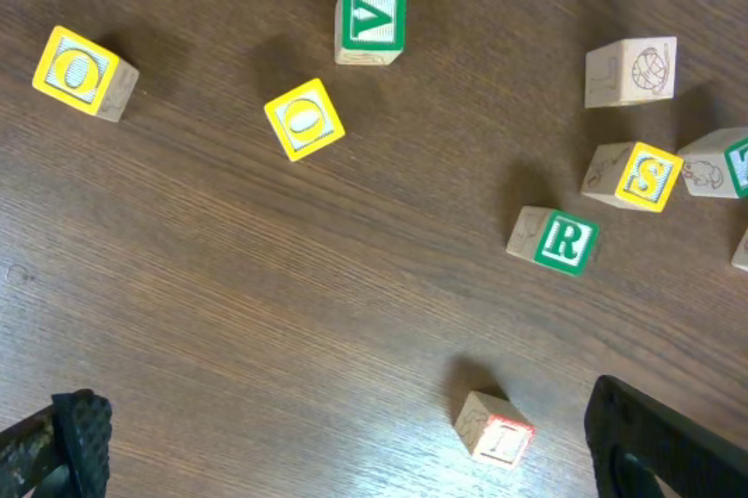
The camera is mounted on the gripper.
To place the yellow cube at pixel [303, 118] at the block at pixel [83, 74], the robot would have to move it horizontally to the left in the image.
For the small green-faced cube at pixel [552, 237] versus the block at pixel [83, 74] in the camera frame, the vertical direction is down.
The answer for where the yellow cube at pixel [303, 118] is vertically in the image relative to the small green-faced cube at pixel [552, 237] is up.
